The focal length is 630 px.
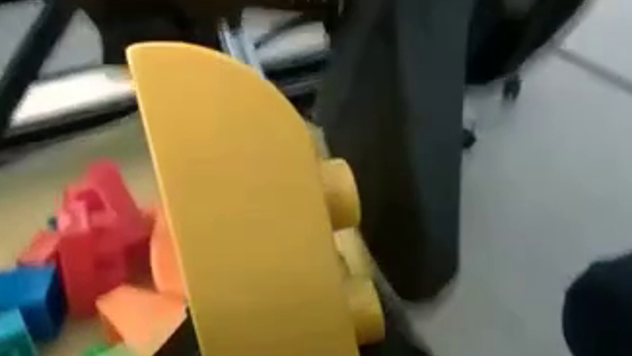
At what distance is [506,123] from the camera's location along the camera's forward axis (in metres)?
2.235

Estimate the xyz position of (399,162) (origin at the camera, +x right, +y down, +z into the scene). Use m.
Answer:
(0.012, -0.002, 0.095)

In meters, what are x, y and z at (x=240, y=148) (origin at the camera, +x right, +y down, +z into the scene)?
(-0.009, -0.003, 0.073)

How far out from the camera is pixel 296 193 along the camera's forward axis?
2.96 inches

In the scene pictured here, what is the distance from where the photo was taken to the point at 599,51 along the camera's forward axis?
2667 millimetres

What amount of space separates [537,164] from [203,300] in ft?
6.830

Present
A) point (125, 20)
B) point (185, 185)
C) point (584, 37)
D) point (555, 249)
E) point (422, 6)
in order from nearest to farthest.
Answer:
point (185, 185)
point (422, 6)
point (125, 20)
point (555, 249)
point (584, 37)

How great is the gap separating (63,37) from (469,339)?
121.6 centimetres

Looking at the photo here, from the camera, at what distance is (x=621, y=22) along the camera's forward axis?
2.864m

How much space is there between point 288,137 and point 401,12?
0.042 m

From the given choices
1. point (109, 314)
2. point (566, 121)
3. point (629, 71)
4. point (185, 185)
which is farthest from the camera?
point (629, 71)

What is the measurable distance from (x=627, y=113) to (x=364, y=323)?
2.426 m

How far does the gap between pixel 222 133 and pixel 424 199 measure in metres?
0.032

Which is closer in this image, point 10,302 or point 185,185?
point 185,185

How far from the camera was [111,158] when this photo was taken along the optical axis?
17.14 inches

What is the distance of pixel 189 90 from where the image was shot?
71mm

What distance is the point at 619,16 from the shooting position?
2.902 m

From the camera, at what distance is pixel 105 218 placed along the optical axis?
355 millimetres

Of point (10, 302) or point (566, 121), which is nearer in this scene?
point (10, 302)

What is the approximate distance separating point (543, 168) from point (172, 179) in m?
2.080

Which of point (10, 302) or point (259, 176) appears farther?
point (10, 302)

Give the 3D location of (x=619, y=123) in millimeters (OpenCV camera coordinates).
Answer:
(972, -172, 2235)

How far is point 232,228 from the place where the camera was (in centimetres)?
7.4
